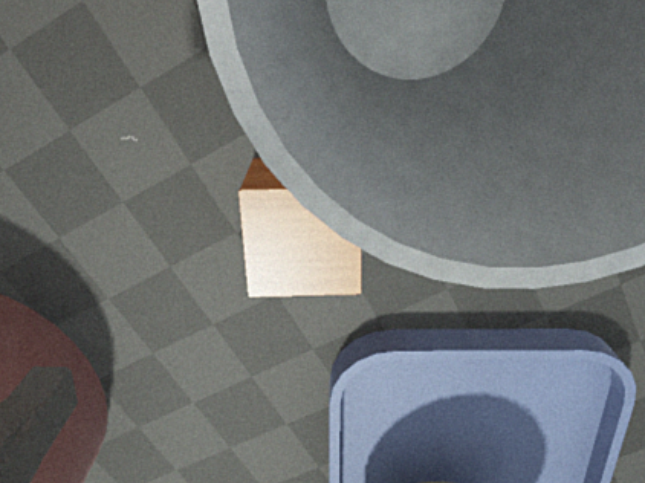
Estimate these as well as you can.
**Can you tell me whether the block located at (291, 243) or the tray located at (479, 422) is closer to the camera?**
The block.

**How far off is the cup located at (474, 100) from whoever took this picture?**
Approx. 121 mm.

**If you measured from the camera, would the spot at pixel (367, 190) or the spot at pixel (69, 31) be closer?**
The spot at pixel (367, 190).

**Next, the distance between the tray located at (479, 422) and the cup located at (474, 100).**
Approx. 128 mm.

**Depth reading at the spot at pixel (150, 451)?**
Approx. 207 mm.

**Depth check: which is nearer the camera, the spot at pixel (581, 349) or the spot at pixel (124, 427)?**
The spot at pixel (581, 349).

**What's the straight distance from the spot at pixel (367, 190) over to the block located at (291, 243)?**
Approx. 65 mm.

